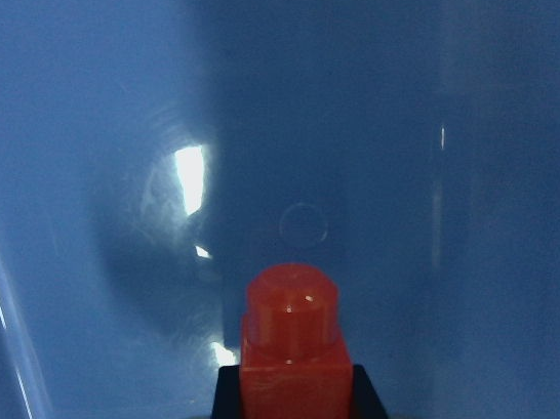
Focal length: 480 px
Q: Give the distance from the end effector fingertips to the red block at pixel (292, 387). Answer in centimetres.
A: about 3.3 centimetres
